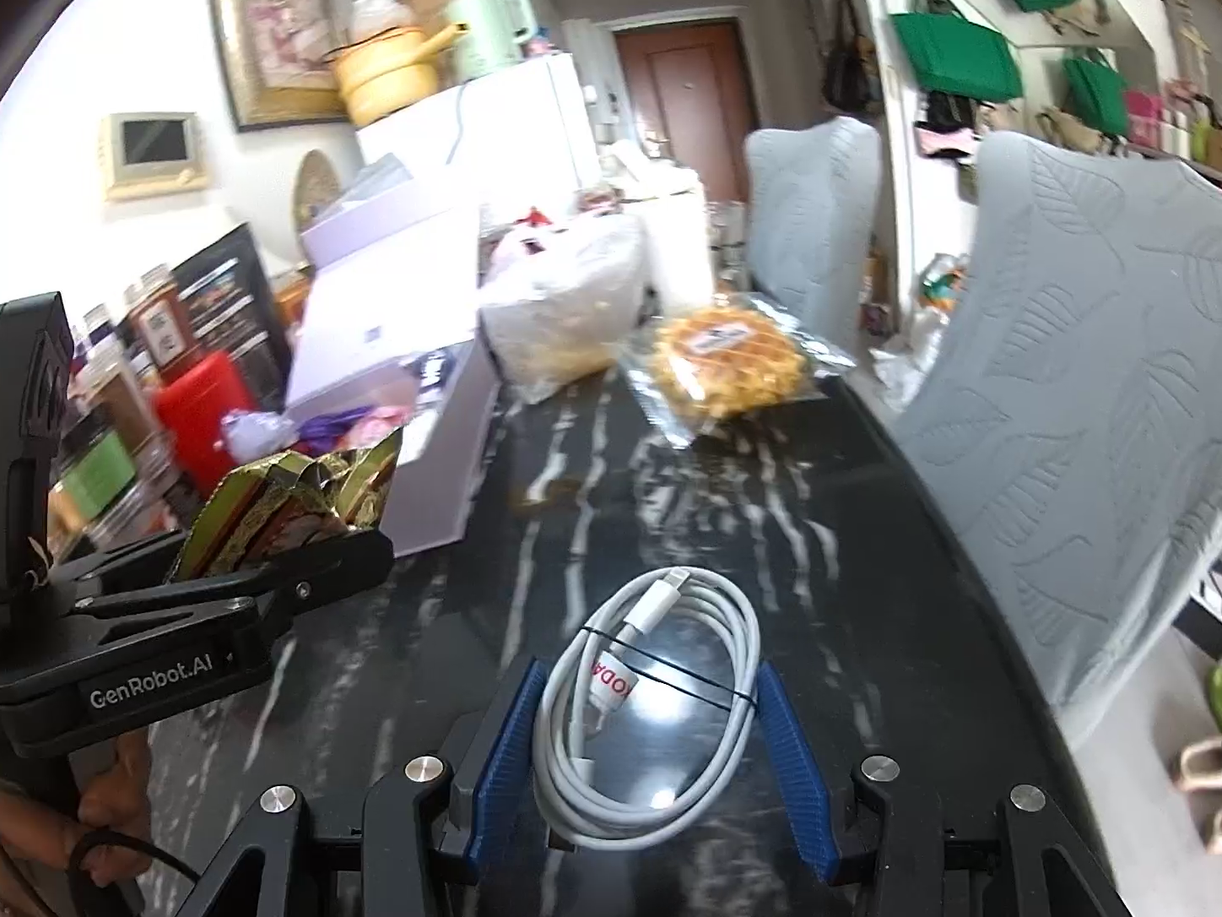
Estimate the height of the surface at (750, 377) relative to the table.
~4.2 cm
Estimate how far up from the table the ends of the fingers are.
~6.2 cm
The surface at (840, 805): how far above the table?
~9.3 cm
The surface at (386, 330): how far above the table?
~8.3 cm
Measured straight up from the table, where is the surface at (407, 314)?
~8.9 cm
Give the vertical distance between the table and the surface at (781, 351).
~4.7 cm
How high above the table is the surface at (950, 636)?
~0.0 cm
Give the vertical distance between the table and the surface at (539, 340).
~4.9 cm
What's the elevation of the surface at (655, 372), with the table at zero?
~4.3 cm
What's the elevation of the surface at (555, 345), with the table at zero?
~4.2 cm
